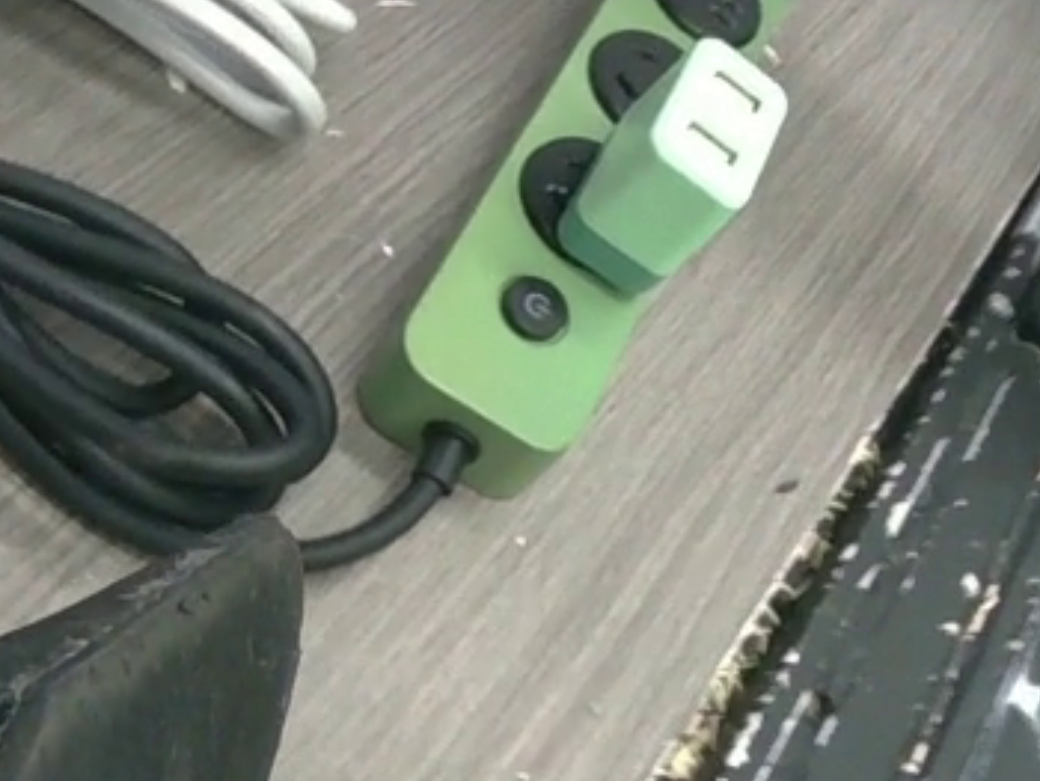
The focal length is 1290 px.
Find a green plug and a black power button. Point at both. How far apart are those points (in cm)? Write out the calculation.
Green plug: pixel (664, 194), depth ≈ 26.8 cm
Black power button: pixel (533, 301), depth ≈ 28.5 cm
Gap across the image ≈ 3.6 cm
Depth gap = 28.5 − 26.8 = 1.7 cm
Distance = √(gap across the image² + depth gap²) = √(3.6² + 1.7²) = 4.0 cm
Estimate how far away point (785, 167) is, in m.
0.390
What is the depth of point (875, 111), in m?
0.421
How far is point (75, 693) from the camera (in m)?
0.096
